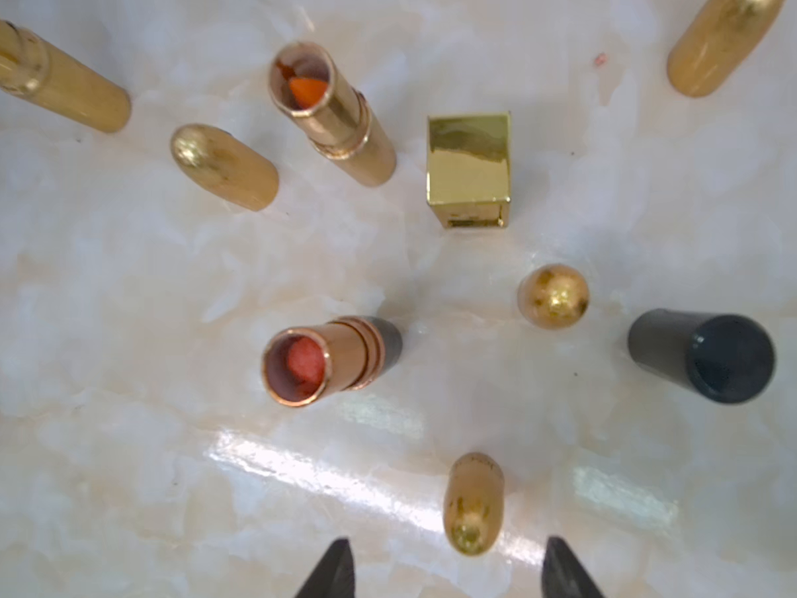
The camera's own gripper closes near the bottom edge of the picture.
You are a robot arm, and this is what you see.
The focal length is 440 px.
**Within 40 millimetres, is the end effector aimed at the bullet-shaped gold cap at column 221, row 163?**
no

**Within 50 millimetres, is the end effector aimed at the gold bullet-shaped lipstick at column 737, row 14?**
no

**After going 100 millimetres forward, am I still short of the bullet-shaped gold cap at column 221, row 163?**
no

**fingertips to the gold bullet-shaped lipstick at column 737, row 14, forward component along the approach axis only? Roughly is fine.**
~7 centimetres

